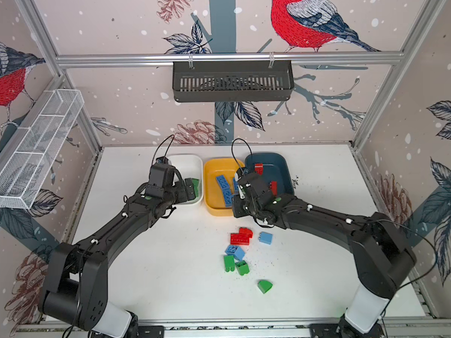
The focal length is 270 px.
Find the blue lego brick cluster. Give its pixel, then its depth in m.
(236, 251), 0.876 m
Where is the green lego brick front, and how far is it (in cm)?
(229, 261), 86.9 cm
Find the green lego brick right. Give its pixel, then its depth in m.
(265, 286), 0.821 m
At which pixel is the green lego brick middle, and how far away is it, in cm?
(242, 268), 85.8 cm
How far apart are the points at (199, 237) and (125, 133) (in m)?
0.60
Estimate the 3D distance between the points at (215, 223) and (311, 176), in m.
0.45
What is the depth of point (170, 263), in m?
0.89
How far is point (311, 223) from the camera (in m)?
0.58
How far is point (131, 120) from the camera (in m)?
1.18
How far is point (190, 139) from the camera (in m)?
1.26
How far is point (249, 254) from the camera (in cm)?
90.6
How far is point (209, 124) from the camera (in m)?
1.20
